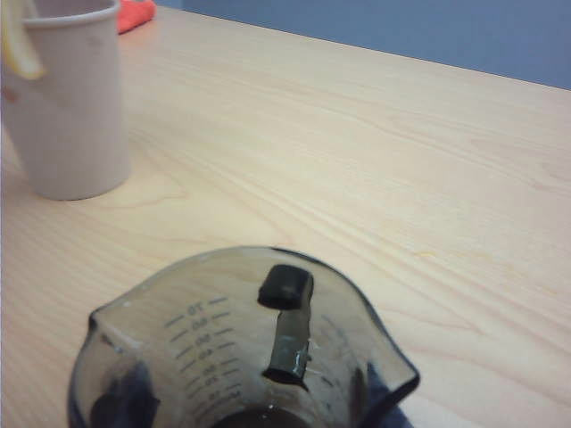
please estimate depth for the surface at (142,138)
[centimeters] approx. 28.8 centimeters
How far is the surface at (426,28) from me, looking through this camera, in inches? approx. 18.5 inches
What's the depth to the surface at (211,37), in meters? approx. 0.539 meters
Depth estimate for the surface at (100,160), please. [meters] approx. 0.219 meters
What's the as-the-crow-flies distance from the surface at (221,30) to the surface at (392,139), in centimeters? approx. 37.5 centimeters
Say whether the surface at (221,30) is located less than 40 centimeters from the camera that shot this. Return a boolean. false
